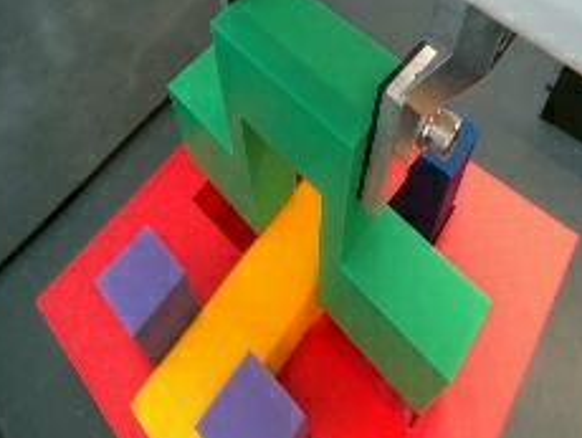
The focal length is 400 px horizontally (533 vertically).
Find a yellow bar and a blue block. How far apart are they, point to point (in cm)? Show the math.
Yellow bar: pixel (246, 340), depth ≈ 18.9 cm
Blue block: pixel (433, 183), depth ≈ 19.8 cm
Gap across the image ≈ 10.9 cm
Depth gap = 19.8 - 18.9 = 0.9 cm
Total distance = √(gap across the image² + depth gap²) = √(10.9² + 0.9²) = 10.9 cm
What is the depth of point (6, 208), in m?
0.311
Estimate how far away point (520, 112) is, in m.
0.342
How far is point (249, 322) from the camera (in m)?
0.193
